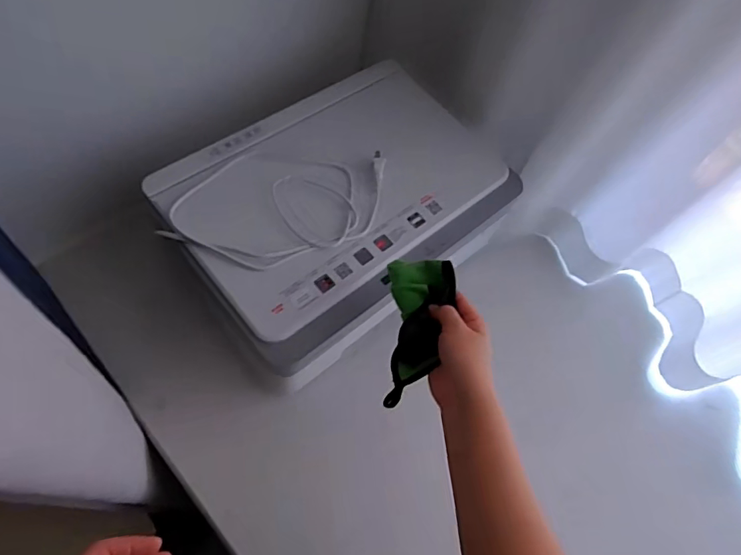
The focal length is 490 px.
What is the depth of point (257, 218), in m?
0.613
